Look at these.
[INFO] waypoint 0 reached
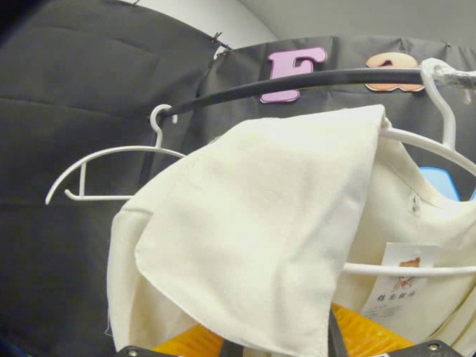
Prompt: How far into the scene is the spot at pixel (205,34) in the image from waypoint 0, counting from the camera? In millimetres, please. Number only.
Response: 1049

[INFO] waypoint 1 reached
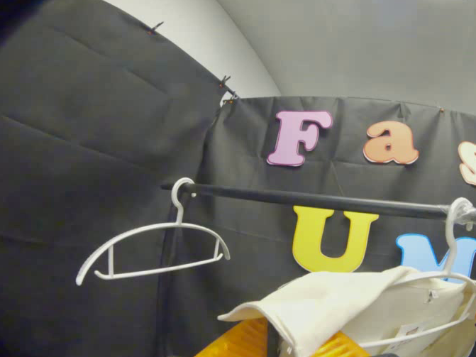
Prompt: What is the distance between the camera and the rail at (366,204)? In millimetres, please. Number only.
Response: 270

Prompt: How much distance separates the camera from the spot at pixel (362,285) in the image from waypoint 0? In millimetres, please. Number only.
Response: 136

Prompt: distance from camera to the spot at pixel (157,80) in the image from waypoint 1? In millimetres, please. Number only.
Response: 852

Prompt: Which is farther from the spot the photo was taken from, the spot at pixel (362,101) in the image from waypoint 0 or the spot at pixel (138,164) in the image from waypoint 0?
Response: spot at pixel (138,164) in the image from waypoint 0

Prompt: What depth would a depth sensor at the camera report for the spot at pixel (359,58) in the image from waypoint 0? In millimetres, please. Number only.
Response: 730

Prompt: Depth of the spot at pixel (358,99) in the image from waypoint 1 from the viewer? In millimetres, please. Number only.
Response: 970

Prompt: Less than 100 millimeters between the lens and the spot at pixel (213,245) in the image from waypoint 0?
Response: yes

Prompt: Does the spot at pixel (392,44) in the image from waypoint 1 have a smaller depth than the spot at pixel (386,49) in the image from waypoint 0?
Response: no

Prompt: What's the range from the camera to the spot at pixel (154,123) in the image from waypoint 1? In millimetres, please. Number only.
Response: 896

